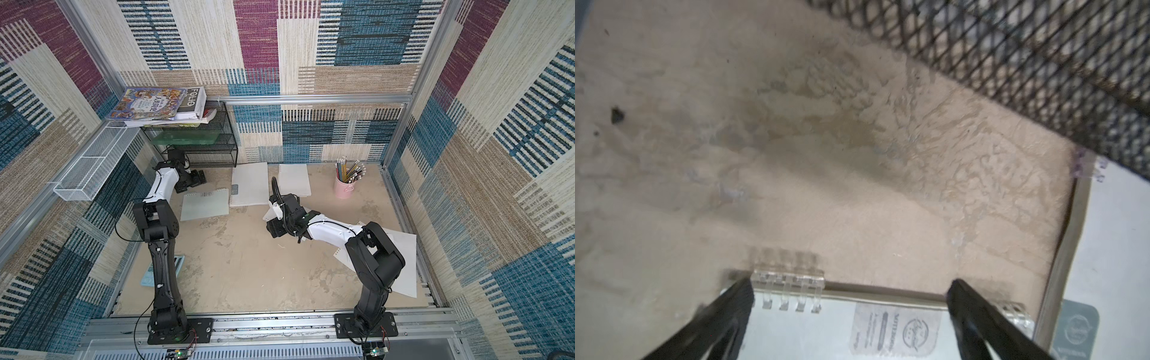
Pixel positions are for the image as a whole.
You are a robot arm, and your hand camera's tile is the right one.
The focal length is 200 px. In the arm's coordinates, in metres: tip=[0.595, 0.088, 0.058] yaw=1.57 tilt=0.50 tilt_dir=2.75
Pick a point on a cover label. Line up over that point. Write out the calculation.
Cover label: at (895, 330)
Going straight down, the gripper lands at: (843, 260)
Gap right in the picture ≈ 0.033 m
Gap up in the picture ≈ -0.044 m
Picture right, in the arm's axes = (cos(yaw), sin(yaw)) = (cos(1.57), sin(1.57)) = (0.001, 1.000)
Picture up, in the arm's axes = (-sin(yaw), cos(yaw)) = (-1.000, 0.001)
Move = gap right × picture right + gap up × picture up = 0.033 × (0.001, 1.000) + (-0.044) × (-1.000, 0.001) = (0.044, 0.033) m
New position = tip + move = (0.595, 0.088) + (0.044, 0.033) = (0.639, 0.121) m
Distance to move = √(0.044² + 0.033²) = 0.055 m
Lined up before the move (within 0.02 m)? 0.055 ≥ 0.02, so no
